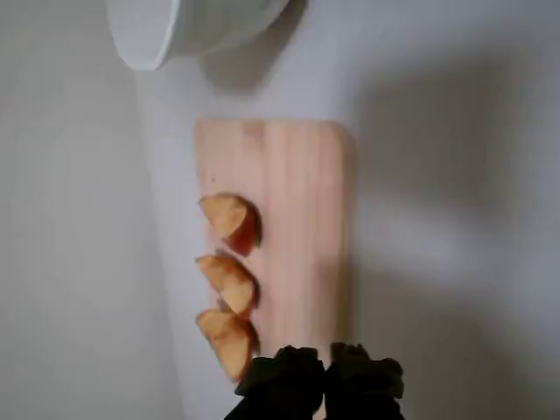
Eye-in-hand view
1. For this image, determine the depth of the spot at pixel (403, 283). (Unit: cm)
About 7.6 cm.
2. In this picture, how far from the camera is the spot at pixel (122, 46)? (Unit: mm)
About 77 mm.
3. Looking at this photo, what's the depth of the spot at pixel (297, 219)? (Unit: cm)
About 9.2 cm.
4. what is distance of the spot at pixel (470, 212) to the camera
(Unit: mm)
About 61 mm.
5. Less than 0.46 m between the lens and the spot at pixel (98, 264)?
Yes.
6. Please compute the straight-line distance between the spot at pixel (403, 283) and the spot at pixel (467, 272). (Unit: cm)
About 1.5 cm.
